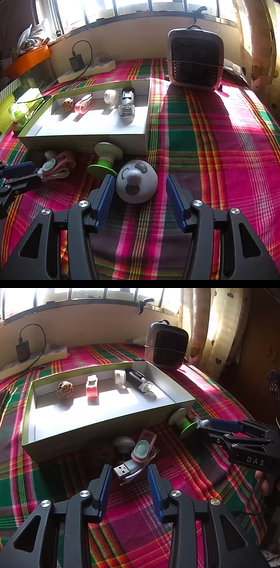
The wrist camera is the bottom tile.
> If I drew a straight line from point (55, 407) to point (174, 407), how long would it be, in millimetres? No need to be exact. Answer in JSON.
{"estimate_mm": 181}
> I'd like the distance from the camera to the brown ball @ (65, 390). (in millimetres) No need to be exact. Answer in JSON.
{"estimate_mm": 179}
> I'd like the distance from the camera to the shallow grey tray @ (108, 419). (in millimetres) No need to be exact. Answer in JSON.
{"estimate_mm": 133}
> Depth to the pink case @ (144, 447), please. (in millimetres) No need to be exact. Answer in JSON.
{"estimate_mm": 138}
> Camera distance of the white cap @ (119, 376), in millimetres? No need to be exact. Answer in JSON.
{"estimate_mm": 229}
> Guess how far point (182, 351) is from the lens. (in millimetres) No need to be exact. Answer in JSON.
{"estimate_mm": 310}
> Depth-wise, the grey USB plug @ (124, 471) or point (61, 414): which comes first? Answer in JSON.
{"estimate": "grey USB plug @ (124, 471)"}
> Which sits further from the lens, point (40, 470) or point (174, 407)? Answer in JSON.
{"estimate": "point (174, 407)"}
